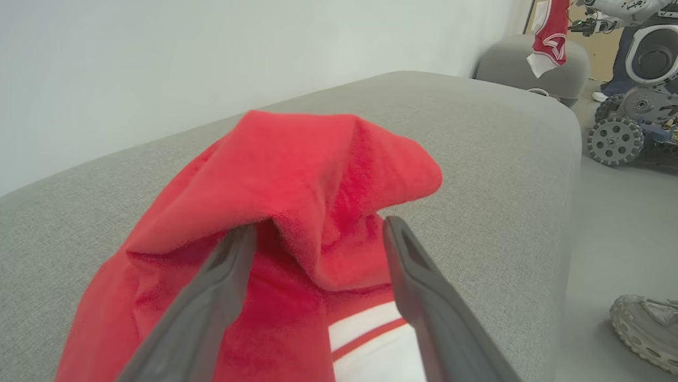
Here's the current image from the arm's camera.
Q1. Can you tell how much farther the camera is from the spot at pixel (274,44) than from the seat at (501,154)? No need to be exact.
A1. 20 centimetres

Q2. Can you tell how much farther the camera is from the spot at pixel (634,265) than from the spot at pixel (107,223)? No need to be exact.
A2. 57 centimetres

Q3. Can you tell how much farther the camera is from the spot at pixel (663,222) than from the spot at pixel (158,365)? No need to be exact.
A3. 95 centimetres

